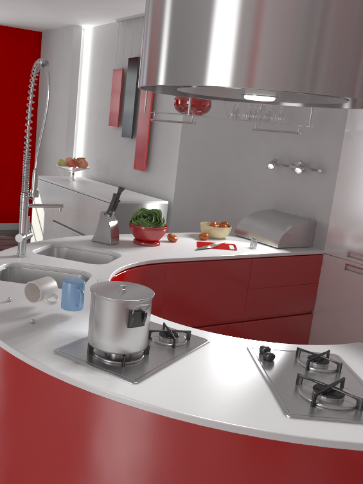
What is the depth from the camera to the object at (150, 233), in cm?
331.7
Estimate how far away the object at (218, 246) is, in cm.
342.2
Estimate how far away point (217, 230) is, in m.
3.654
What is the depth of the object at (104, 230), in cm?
324.7
